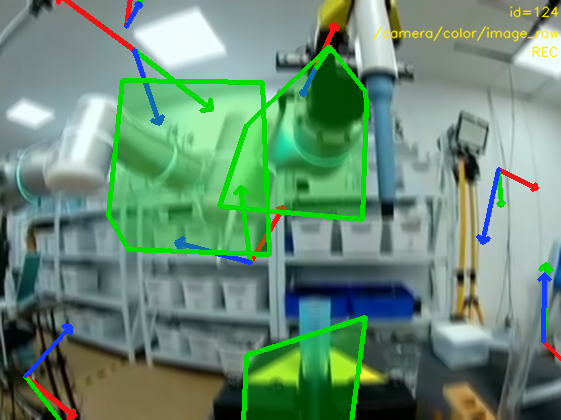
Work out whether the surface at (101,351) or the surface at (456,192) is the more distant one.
I think the surface at (101,351).
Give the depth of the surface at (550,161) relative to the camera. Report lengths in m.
That's 1.99 m.
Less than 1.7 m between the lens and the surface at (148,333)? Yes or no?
No
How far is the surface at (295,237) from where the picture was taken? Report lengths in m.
1.86 m.
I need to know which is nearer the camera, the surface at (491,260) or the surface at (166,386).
The surface at (166,386).
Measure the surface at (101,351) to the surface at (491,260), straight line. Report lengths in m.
I'd say 3.82 m.
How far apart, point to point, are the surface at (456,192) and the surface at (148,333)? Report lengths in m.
Approximately 2.63 m.
